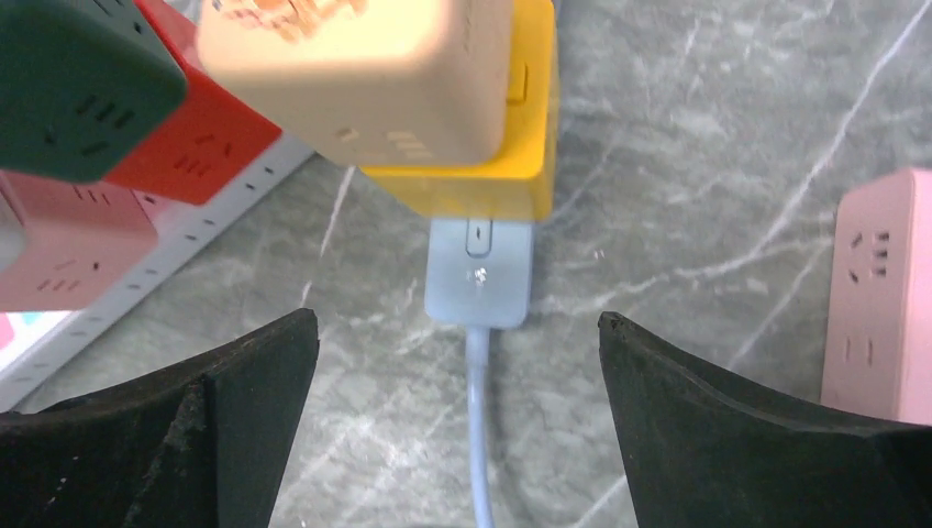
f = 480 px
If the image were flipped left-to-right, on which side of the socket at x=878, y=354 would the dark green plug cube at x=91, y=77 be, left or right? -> right
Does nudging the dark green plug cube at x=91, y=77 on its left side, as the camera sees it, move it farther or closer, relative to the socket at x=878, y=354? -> closer
